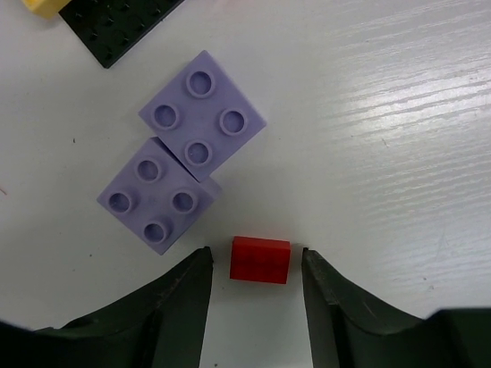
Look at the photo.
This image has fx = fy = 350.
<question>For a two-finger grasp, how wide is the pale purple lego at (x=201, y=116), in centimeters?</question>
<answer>3</answer>
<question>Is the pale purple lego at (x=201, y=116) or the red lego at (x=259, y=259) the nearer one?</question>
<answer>pale purple lego</answer>
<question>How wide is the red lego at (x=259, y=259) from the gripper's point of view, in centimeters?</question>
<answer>2</answer>
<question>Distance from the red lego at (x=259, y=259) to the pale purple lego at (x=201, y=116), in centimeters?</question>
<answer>6</answer>
